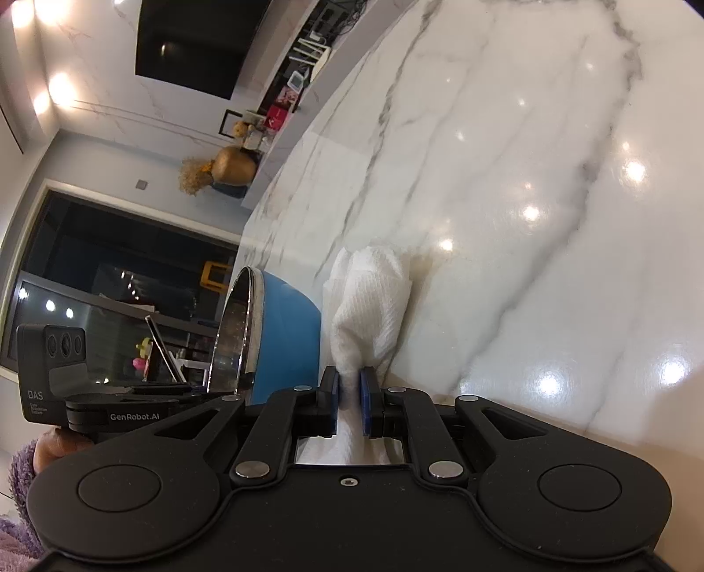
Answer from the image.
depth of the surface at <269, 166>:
284.5 centimetres.
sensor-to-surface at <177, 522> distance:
3.8 centimetres.
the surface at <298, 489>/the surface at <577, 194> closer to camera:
The surface at <298, 489>.
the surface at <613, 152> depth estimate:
11.6 centimetres.
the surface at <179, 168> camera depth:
339.1 centimetres.
